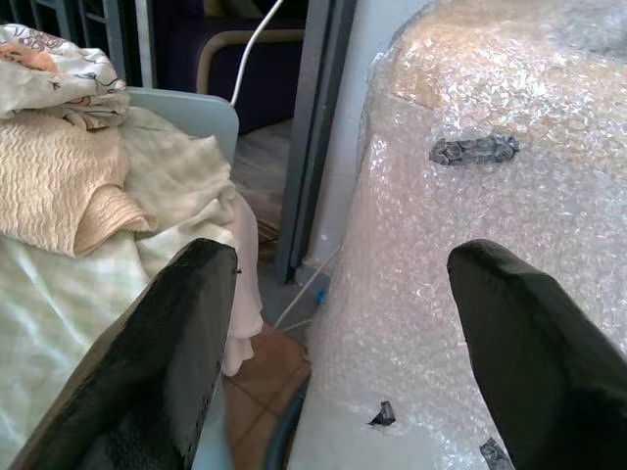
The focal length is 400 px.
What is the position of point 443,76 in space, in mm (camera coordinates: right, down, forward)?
(82, -96, 256)

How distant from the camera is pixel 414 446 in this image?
1.059 ft

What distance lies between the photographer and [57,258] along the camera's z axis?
272 mm

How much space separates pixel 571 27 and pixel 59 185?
33.7cm

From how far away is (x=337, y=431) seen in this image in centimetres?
38.7

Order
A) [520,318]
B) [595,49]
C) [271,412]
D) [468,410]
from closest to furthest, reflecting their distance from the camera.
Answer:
[520,318] → [595,49] → [468,410] → [271,412]

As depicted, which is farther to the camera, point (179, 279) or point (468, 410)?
point (468, 410)

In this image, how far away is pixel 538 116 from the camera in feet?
0.753

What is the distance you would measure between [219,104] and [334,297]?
14.63 inches

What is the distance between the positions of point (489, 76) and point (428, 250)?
0.117 m

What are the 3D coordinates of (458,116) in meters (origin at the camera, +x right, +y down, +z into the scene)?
(0.092, -0.071, 0.255)

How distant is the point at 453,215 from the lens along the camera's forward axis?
269mm

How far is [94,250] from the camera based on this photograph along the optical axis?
284mm

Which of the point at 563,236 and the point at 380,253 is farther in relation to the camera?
the point at 380,253

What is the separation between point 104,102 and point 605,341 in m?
0.445

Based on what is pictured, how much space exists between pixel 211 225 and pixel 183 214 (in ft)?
0.080

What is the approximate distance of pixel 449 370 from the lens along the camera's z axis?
0.289 meters

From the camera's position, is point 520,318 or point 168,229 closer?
point 520,318

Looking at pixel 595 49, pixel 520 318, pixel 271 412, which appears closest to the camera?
pixel 520 318

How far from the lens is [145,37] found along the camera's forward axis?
1.238 meters

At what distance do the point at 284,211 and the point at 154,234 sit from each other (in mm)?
716

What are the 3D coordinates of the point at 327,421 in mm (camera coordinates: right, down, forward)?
(14, 191, 394)

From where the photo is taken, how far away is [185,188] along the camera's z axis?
0.378 metres
